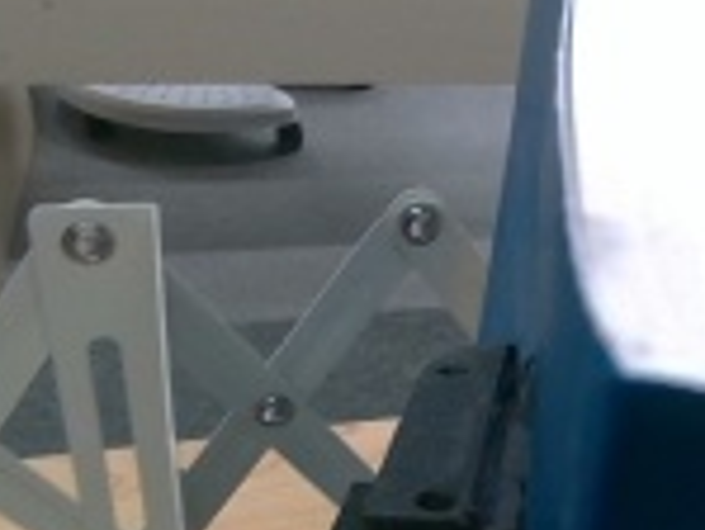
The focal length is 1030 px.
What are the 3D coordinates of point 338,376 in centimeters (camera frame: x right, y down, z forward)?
(-1.4, 15.4, 144.0)

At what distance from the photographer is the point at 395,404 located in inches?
54.46

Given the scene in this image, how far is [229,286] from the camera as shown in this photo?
1629 mm

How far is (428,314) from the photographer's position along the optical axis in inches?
61.80

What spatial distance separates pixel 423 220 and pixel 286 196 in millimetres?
1656

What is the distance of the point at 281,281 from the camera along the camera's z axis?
1.640 meters

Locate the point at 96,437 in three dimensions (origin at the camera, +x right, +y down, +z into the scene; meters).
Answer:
(-0.056, 0.040, 0.246)

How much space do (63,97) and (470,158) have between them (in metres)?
0.733

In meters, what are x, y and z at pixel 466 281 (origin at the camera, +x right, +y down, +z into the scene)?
(0.027, 0.004, 0.240)

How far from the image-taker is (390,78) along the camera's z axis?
1.473 metres

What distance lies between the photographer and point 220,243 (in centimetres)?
172.8

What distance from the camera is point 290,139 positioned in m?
2.063

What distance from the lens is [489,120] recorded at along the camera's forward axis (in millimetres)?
2186

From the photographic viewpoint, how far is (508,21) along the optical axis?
4.729 feet
